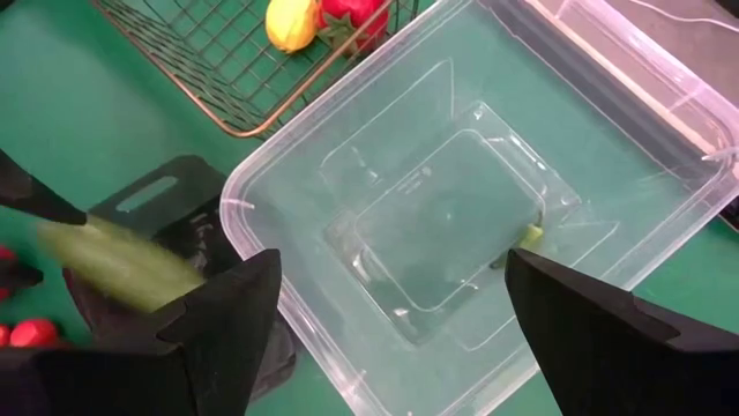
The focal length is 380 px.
How far should I advance the hand so its fingertips are level with the tub located at (647, 150), in inches? Roughly is fine. Reply in plain English.
Answer: 9 inches along the approach axis.
In this wrist-cam shot, is the tub located at (647, 150) on the left or the right side of the fingers? Reply in plain English.
Answer: The answer is right.
